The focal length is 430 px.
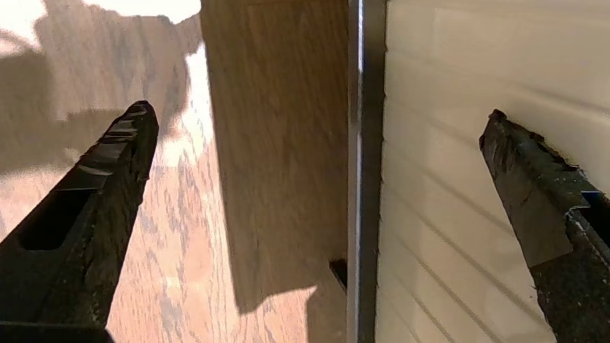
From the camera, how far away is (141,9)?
0.399 m

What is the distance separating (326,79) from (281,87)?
0.172 feet

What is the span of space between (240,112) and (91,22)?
17.1 centimetres

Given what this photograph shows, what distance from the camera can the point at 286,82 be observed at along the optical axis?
0.472m

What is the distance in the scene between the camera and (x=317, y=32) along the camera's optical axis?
0.457 m

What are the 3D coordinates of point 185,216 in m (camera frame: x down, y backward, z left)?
(0.052, -0.505, 0.141)

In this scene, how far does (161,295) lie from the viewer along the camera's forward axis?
1.774ft

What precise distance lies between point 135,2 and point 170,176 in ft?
0.609

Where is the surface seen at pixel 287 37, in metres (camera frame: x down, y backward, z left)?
(-0.142, -0.451, 0.018)

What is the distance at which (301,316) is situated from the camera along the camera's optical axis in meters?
0.620

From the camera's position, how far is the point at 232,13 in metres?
0.425

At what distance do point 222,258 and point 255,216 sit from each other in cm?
6.9

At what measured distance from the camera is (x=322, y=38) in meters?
0.461

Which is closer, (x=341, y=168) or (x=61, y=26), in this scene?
(x=61, y=26)

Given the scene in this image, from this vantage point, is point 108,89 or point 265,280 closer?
point 108,89

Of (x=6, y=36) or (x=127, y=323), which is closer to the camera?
(x=6, y=36)

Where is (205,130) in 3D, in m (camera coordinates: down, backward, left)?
(-0.045, -0.469, 0.109)

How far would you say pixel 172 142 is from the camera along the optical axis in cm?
46.4

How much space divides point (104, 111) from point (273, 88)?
178 mm

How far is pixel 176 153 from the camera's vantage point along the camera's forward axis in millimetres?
470

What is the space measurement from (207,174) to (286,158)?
94 millimetres
